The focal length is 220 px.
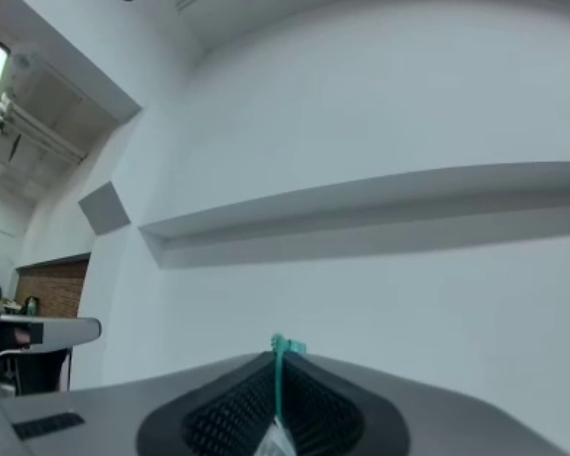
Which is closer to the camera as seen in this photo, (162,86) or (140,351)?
(140,351)

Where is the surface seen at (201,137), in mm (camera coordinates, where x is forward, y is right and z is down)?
(931, -374, -414)

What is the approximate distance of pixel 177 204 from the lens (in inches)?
31.19

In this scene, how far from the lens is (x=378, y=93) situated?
25.52 inches

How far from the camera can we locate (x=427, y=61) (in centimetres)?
63.6

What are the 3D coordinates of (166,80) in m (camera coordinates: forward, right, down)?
(1.193, -0.758, -0.971)

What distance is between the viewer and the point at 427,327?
474 mm

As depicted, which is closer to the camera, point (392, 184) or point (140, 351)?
point (392, 184)

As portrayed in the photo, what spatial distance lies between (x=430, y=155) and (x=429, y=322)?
0.425m

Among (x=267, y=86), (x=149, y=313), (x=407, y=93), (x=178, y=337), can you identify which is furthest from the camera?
(x=267, y=86)

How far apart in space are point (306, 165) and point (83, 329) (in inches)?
23.79

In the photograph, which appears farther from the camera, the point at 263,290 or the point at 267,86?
the point at 267,86

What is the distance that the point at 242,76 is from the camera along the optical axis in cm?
106.8

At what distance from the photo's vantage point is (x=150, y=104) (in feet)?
3.361

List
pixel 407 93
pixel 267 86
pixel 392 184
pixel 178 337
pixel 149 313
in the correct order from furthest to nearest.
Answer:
1. pixel 267 86
2. pixel 149 313
3. pixel 178 337
4. pixel 407 93
5. pixel 392 184

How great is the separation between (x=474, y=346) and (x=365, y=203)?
489 mm

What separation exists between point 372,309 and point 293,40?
1.426 m

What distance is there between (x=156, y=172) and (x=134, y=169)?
11.3cm

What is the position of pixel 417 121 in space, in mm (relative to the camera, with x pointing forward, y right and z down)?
(549, 378, -307)

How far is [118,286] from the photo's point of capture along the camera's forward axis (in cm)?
73.3

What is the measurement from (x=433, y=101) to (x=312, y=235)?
0.571m

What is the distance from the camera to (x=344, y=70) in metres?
0.766

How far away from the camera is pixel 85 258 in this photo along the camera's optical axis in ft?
4.118
